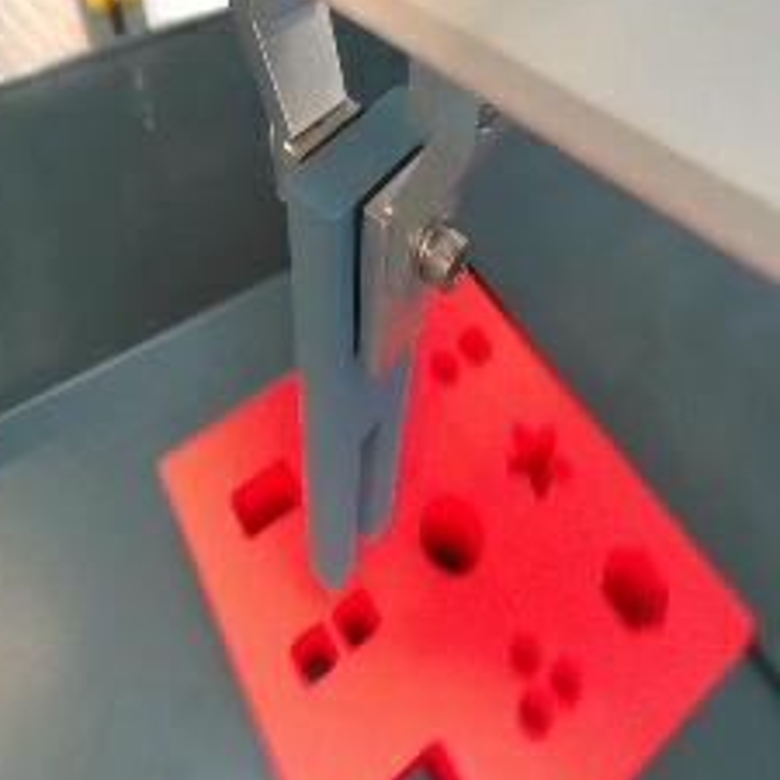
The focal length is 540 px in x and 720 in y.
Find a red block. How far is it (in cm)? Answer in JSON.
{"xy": [528, 625], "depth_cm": 26.8}
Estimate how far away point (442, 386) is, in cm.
33.2
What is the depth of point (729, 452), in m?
0.319
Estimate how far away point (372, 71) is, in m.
0.393
